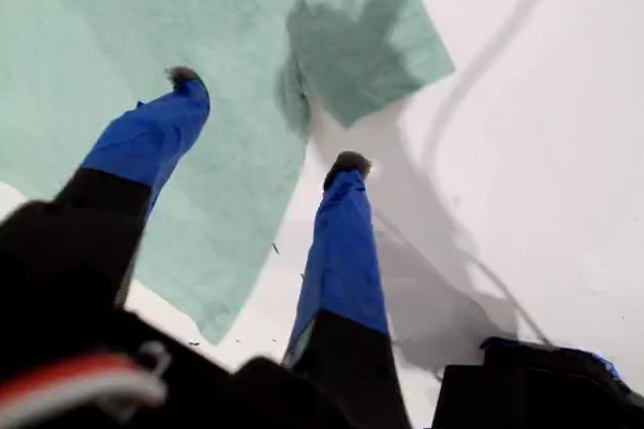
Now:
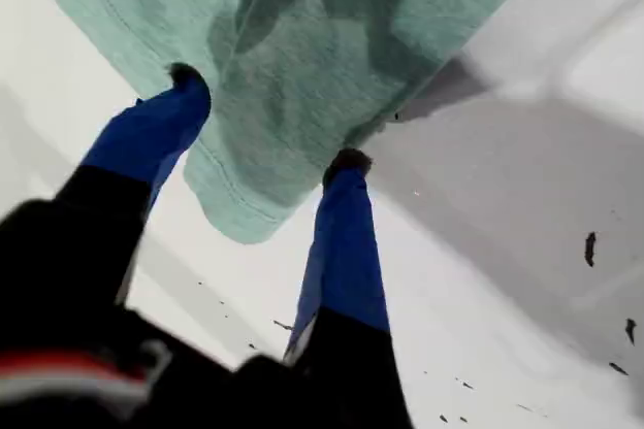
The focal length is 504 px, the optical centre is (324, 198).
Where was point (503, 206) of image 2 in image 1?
[235, 217]
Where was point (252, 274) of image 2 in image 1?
[156, 300]
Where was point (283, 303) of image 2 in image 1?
[174, 313]
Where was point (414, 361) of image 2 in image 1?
[239, 320]
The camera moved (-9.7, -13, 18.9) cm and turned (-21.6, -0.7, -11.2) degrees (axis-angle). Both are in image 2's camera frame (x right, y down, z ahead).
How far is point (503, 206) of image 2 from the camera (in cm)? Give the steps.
In image 1: (235, 217)
Lens distortion: small
Without the rotation = (235, 217) rotated by (21.6, 0.7, 11.2) degrees = (253, 3)
Disparity in x = 253 - 503 = -250 px
Pixels from centre = 253 - 324 = -71 px
Depth = (focal length * move right - pixels from centre * move ahead) / disparity = (504 * (-9.7) - (-71) * 18.9) / (-250) = (-4888.8 - (-1341.9)) / (-250) = -3546.9 / (-250) = 14.2 cm
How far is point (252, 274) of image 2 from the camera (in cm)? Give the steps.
In image 1: (156, 300)
Lens distortion: small
Without the rotation = (156, 300) rotated by (21.6, 0.7, 11.2) degrees = (164, 74)
Disparity in y = 74 - 274 = -200 px
Pixels from centre = 74 - 198 = -124 px
Depth = (focal length * move down - pixels from centre * move ahead) / disparity = (504 * (-13) - (-124) * 18.9) / (-200) = (-6552 - (-2343.6)) / (-200) = -4208.4 / (-200) = 21.0 cm
